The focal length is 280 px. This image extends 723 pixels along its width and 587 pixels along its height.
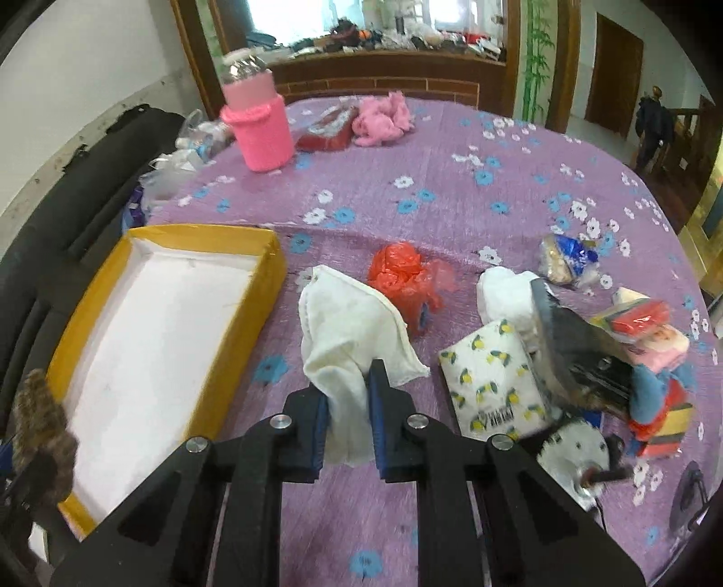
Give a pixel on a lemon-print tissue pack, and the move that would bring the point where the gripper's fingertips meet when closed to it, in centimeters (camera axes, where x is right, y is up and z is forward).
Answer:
(493, 375), offset (8.1, -0.8, 0.8)

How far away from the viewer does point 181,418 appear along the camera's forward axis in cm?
17.4

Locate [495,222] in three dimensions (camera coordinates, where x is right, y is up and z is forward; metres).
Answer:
(0.152, 0.075, 0.249)

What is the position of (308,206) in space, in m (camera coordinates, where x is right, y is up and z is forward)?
(-0.042, 0.099, 0.296)

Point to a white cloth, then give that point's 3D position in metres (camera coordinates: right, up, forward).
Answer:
(348, 325), at (0.001, -0.013, 0.117)

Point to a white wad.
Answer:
[506,294]

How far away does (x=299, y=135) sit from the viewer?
400mm

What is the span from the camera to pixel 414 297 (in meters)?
0.181

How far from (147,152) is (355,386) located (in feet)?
4.353

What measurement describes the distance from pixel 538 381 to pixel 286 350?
0.558 ft

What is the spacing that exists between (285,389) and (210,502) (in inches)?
5.23

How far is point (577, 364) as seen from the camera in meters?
0.095

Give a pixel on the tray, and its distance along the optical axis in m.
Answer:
(267, 280), 0.210 m

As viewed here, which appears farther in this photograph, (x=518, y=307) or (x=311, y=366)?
(x=518, y=307)

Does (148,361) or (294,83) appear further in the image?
(294,83)

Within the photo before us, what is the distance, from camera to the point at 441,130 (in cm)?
37.8

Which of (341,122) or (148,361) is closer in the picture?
(148,361)

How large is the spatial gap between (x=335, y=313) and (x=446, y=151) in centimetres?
33.3

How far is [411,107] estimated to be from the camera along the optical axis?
43.7 cm

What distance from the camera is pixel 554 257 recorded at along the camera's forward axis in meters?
0.189

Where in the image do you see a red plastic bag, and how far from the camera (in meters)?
(402,276), 0.191 meters

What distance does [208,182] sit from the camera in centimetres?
36.6
